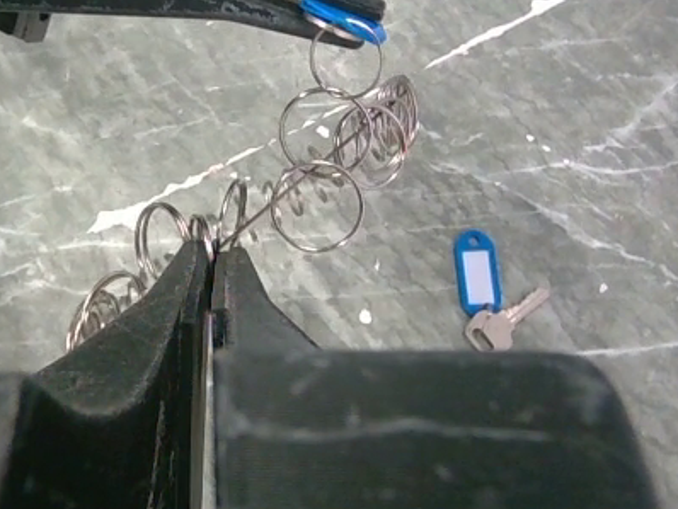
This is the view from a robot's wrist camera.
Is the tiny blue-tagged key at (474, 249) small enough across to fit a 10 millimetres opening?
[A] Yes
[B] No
[B] No

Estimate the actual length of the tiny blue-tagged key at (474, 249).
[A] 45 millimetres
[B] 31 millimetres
[A] 45 millimetres

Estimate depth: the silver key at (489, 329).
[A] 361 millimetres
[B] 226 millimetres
[A] 361 millimetres

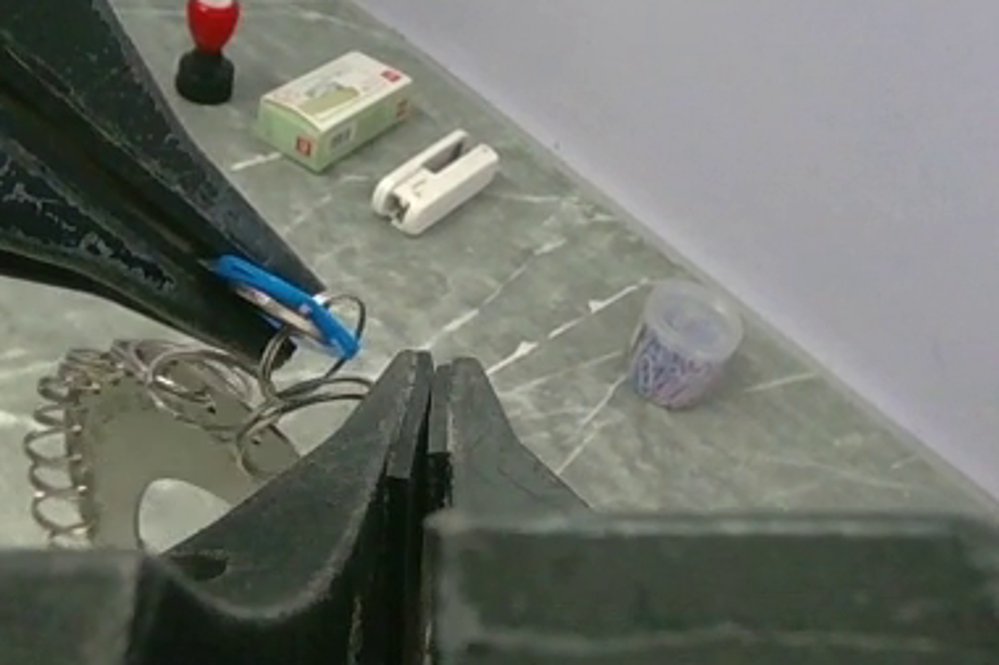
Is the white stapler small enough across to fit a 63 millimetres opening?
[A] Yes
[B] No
[A] Yes

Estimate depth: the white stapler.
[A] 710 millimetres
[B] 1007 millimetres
[A] 710 millimetres

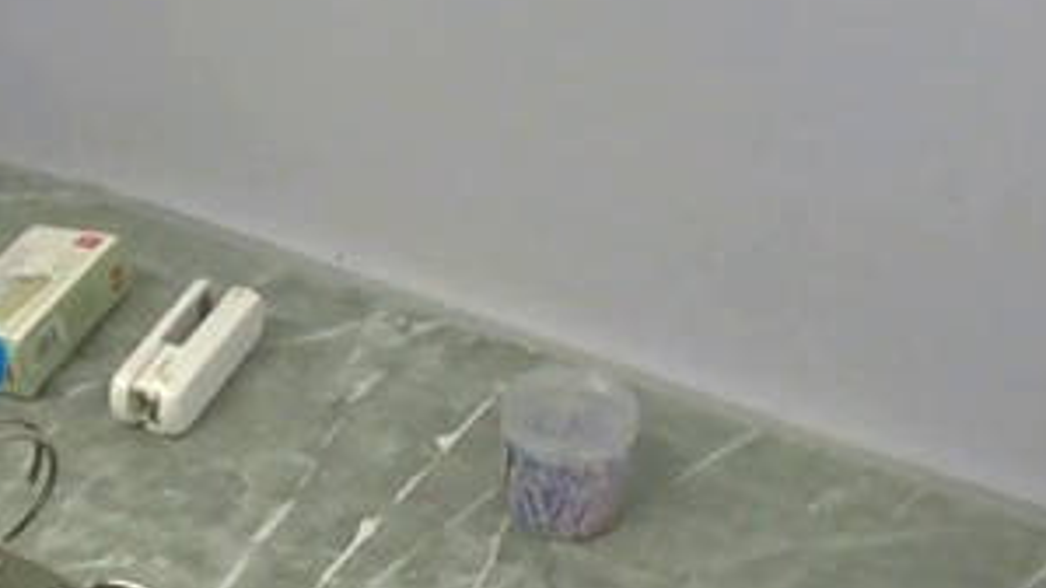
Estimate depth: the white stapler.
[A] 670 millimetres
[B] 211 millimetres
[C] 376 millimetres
[A] 670 millimetres

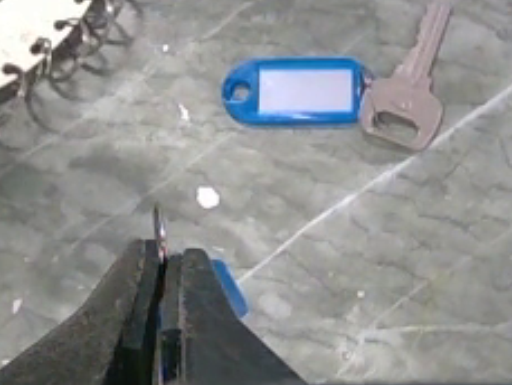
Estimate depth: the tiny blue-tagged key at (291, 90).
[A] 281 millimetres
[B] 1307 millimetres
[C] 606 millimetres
[A] 281 millimetres

